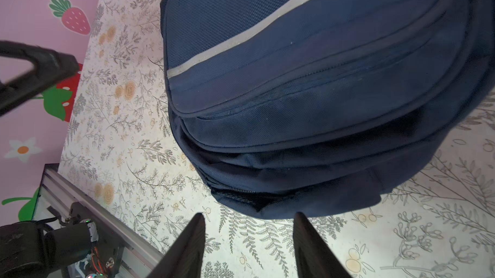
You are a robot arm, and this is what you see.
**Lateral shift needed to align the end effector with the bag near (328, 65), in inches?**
right: 2.0 inches

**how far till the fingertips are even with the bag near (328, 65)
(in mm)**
about 53 millimetres

